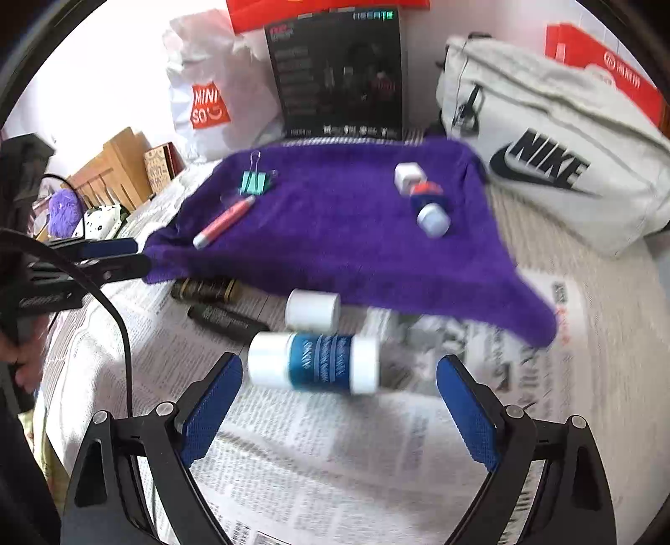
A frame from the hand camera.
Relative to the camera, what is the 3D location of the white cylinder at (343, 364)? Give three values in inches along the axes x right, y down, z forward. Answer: (0.1, 1.6, 5.2)
